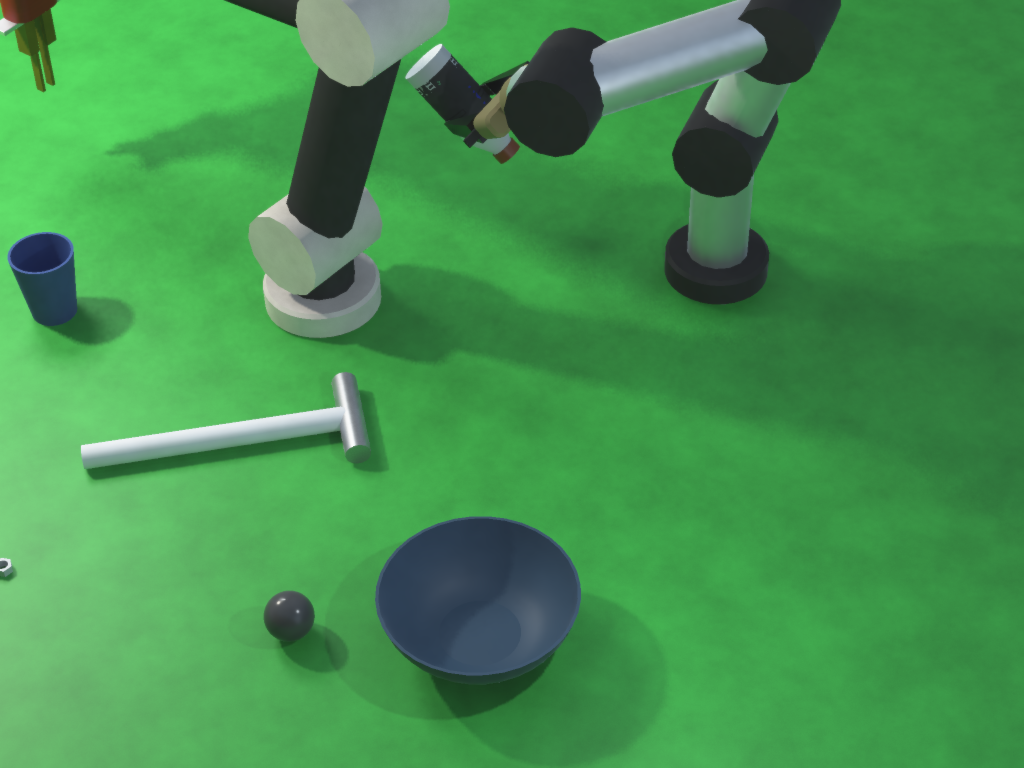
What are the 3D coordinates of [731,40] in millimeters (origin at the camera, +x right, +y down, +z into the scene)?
(215, -337, 1873)

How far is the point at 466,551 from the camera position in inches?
72.18

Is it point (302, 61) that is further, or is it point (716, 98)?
point (302, 61)

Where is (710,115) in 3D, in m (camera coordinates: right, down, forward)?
(0.207, -0.280, 1.995)

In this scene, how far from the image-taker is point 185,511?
192.0 centimetres

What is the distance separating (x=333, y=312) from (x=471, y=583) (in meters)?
0.40

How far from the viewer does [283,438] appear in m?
1.98

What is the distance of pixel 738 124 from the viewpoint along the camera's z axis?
6.492ft

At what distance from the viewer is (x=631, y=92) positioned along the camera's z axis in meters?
1.87

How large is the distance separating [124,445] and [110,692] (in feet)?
0.97

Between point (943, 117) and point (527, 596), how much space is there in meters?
0.93

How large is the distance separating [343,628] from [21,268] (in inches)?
23.78

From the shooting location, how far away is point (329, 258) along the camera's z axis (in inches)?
80.04

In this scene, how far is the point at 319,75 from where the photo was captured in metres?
1.86

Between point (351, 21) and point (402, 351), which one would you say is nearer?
point (351, 21)

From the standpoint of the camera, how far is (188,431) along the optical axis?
1.97 meters

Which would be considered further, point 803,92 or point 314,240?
point 803,92
